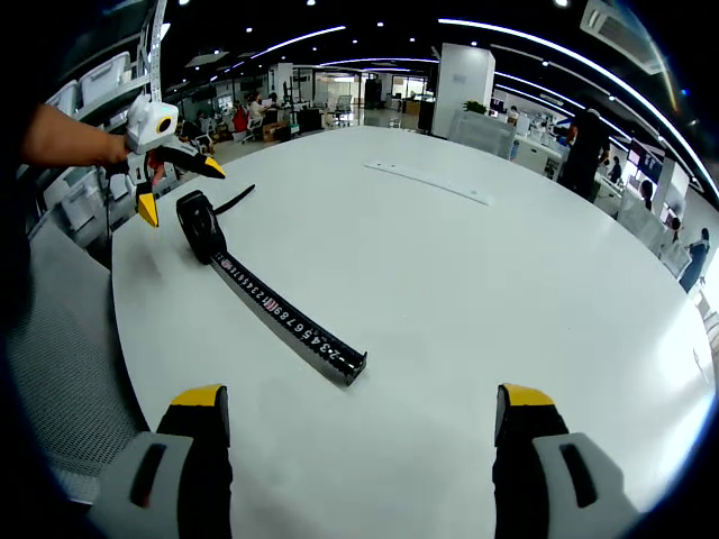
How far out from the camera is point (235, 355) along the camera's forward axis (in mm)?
182

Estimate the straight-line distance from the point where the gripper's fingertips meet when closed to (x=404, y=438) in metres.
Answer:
0.062

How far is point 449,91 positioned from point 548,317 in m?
5.704

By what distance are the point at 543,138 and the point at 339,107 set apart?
468.5 cm

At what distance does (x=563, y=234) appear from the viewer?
36.6 cm

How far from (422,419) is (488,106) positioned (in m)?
6.028

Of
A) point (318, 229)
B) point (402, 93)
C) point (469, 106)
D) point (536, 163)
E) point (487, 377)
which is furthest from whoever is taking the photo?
point (402, 93)

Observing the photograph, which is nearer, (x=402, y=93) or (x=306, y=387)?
(x=306, y=387)

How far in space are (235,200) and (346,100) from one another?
579.3cm

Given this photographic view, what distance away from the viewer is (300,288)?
242 millimetres

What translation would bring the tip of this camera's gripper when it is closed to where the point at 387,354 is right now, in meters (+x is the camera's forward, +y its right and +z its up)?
(0.067, 0.015, -0.002)

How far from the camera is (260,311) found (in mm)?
211

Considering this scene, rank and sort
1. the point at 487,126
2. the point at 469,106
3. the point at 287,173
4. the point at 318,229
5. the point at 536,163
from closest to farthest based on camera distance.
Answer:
1. the point at 318,229
2. the point at 287,173
3. the point at 487,126
4. the point at 536,163
5. the point at 469,106

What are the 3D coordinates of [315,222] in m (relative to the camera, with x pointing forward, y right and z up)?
(0.333, -0.071, 0.080)

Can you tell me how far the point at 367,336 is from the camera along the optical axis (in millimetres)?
205

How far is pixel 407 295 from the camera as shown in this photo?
0.786 feet

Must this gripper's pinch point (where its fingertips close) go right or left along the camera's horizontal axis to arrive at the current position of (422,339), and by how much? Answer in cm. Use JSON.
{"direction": "right", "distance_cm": 4.9}

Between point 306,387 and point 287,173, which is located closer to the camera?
point 306,387

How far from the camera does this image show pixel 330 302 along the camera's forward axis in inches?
9.08

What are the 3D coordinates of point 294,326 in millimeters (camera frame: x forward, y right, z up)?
(195, -59, -41)

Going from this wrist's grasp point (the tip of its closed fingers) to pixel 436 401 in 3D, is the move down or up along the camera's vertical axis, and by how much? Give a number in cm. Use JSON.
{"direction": "down", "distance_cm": 3.4}

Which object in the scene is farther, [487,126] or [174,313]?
[487,126]

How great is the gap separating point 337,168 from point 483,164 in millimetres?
490

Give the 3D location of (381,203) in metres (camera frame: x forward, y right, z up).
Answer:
(0.382, 0.029, 0.123)

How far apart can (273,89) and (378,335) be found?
636.5 centimetres

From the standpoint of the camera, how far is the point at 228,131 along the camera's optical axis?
159.98 inches

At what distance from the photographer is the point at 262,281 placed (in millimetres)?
247
